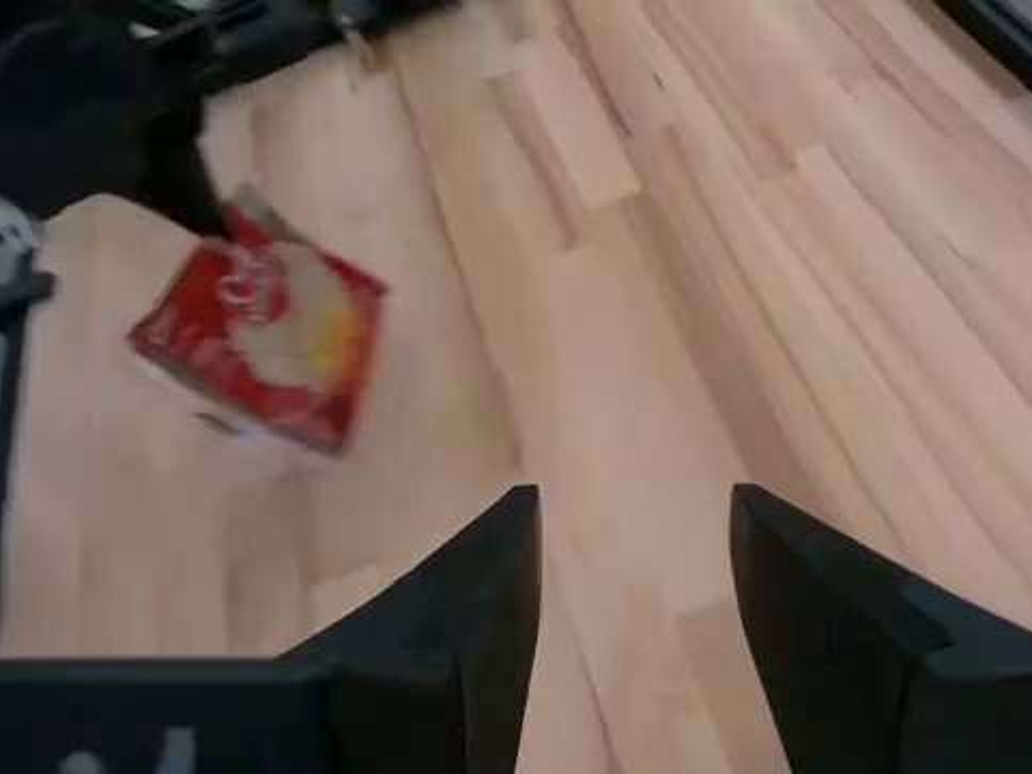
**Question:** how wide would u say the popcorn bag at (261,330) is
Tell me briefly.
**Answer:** 10.7 cm wide.

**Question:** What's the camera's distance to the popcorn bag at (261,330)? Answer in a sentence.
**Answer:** It's 34.6 cm away.

